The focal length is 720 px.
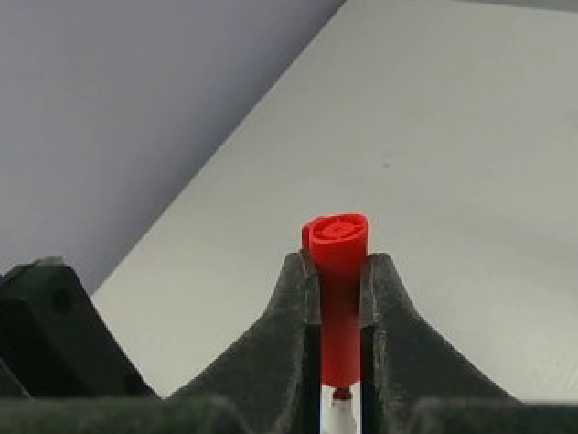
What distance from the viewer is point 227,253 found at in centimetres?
69.7

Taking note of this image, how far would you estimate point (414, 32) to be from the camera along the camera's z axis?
75.6 cm

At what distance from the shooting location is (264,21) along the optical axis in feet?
2.784

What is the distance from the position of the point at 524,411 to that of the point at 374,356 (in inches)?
2.32

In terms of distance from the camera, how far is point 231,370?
0.089m

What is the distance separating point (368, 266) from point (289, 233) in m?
0.535

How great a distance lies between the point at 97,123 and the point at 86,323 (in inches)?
23.14

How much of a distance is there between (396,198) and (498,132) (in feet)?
0.344

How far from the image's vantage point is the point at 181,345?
65.7 centimetres

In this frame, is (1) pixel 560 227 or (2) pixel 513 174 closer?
(1) pixel 560 227

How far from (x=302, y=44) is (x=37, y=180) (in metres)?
0.354

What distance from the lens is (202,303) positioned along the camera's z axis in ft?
2.219

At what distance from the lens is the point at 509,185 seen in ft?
1.852

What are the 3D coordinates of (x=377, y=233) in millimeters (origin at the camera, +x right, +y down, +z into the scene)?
(76, 14, 610)

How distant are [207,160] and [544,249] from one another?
0.455 metres

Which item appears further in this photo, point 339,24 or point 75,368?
point 339,24

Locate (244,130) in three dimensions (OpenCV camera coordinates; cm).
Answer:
(-4.9, -9.7, 81.2)

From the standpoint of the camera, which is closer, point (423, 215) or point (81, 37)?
point (423, 215)

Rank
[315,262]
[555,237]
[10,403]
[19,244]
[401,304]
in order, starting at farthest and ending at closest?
[19,244], [555,237], [315,262], [401,304], [10,403]

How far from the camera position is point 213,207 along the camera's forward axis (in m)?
0.756

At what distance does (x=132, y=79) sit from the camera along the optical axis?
0.774 m

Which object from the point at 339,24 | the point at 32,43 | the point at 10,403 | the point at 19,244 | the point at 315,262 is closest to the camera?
the point at 10,403

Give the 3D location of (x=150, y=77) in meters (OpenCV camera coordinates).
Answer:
(-0.148, -0.151, 0.786)
